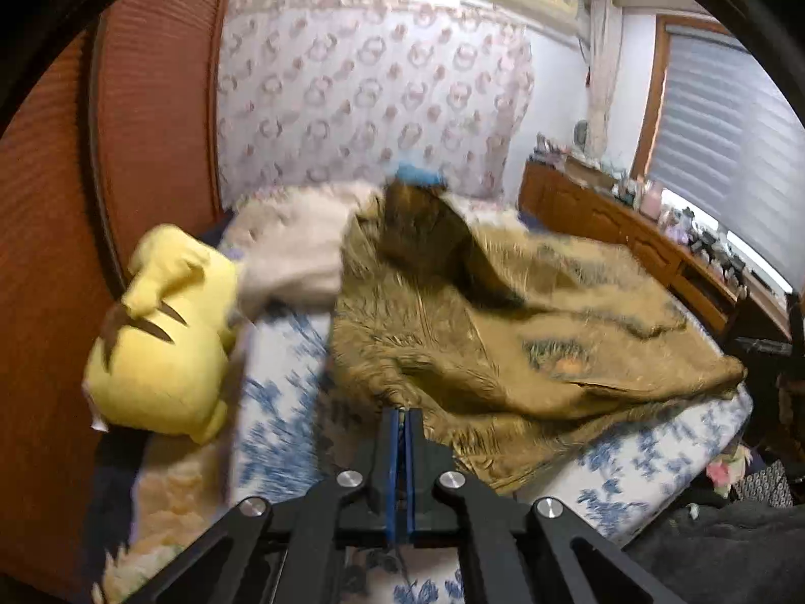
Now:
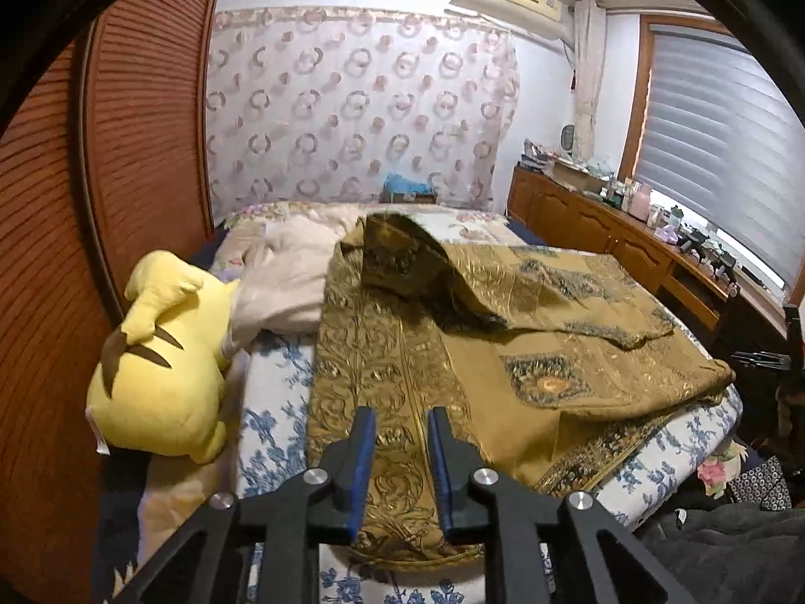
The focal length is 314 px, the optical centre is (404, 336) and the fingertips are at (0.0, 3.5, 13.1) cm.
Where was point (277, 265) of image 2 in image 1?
[288, 236]
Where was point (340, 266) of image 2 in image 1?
[357, 235]
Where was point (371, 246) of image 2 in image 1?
[392, 207]
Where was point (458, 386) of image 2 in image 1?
[484, 354]
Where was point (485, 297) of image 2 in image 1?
[503, 274]
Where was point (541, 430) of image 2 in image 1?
[564, 407]
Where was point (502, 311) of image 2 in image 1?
[519, 290]
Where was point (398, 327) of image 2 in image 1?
[418, 298]
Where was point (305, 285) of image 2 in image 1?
[319, 253]
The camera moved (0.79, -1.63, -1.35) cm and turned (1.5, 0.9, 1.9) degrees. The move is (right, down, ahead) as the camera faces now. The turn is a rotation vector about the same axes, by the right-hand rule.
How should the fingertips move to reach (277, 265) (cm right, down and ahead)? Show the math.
In image 1: (288, 236)
Lens distortion: too large to triangulate
Depth by eye ≈ 31.8 cm
Right of the camera ≈ -13.8 cm
Down from the camera ≈ -7.8 cm
From the fingertips = (right, down, depth) - fingertips = (-13.8, -7.8, 31.8) - (0.0, 3.5, 13.1) = (-13.8, -11.3, 18.7) cm
Between the fingers? no
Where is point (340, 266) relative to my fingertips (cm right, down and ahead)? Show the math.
In image 1: (357, 235)
Lens distortion: too large to triangulate
Depth by eye ≈ 30.5 cm
Right of the camera ≈ -6.4 cm
Down from the camera ≈ -7.0 cm
From the fingertips = (right, down, depth) - fingertips = (-6.4, -7.0, 30.5) - (0.0, 3.5, 13.1) = (-6.4, -10.5, 17.4) cm
Between the fingers? no
